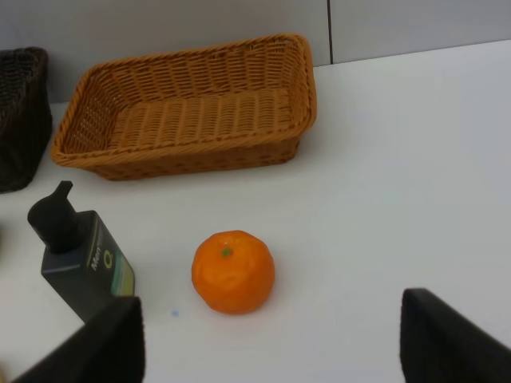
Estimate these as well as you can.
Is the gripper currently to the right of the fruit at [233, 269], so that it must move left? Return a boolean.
True

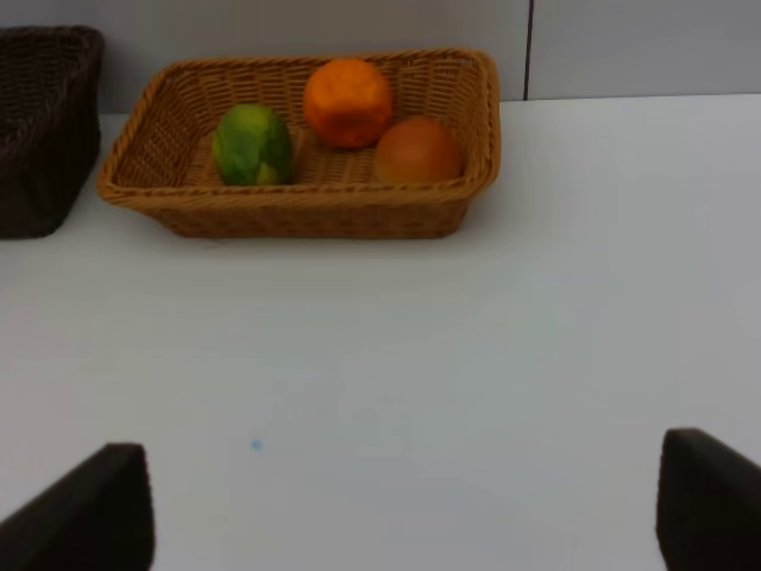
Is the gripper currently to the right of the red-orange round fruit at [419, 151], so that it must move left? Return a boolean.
False

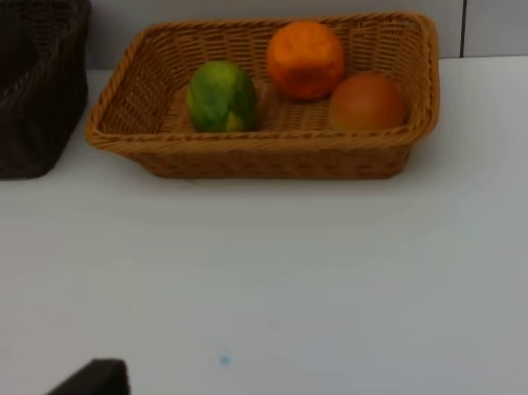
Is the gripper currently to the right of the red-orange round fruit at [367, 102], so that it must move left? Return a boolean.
False

